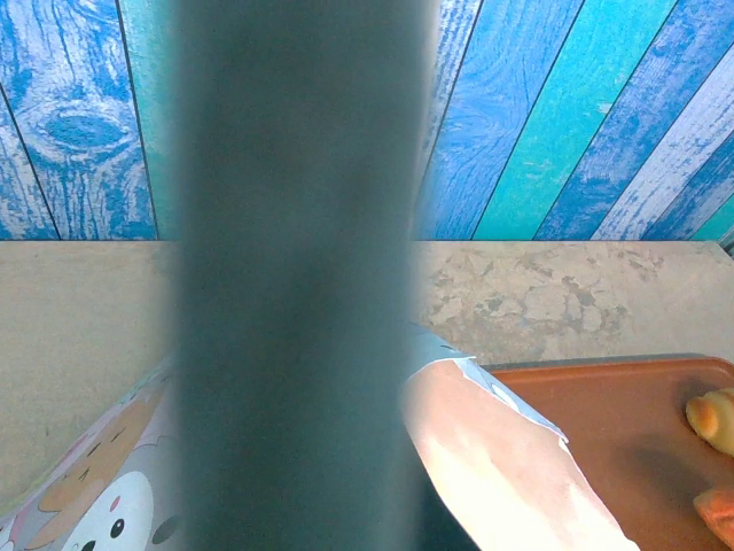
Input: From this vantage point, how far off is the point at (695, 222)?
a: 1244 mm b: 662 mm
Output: b
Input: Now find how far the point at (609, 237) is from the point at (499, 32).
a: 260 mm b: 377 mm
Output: b
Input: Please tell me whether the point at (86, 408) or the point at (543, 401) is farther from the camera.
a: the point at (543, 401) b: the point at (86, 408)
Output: a
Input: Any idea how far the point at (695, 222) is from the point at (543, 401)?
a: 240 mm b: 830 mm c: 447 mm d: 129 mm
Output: c
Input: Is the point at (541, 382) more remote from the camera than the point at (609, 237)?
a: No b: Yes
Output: a
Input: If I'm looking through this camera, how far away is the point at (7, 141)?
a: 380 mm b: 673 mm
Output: a
